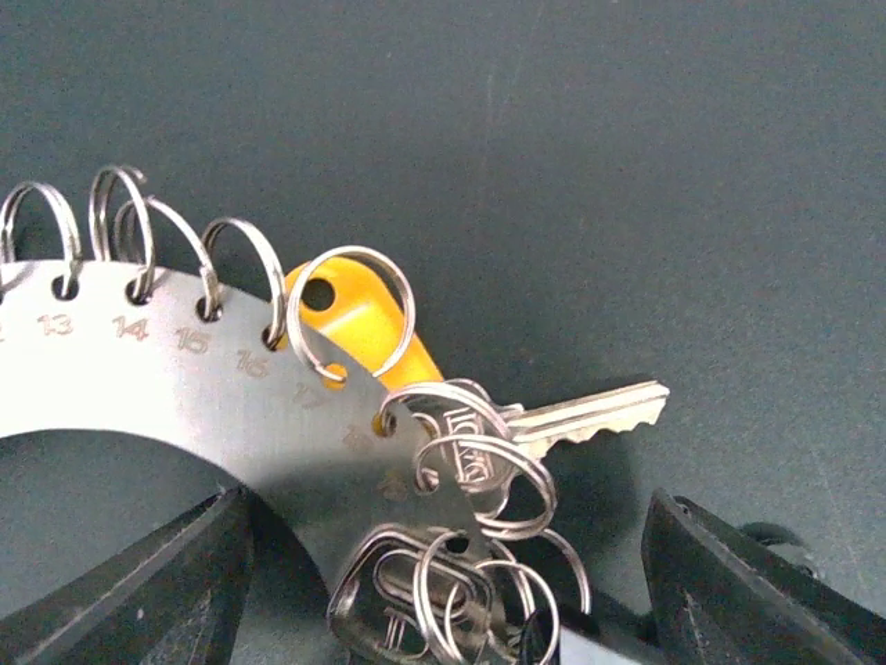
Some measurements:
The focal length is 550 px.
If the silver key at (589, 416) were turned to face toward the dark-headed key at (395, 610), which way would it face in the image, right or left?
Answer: left
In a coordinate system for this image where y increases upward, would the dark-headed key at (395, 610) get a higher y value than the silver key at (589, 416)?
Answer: no
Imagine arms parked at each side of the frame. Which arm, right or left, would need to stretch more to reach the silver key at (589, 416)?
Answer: left
